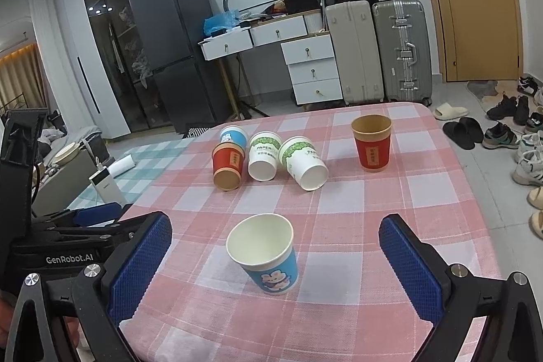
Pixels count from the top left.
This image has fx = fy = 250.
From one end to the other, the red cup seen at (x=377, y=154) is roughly 10.2cm.
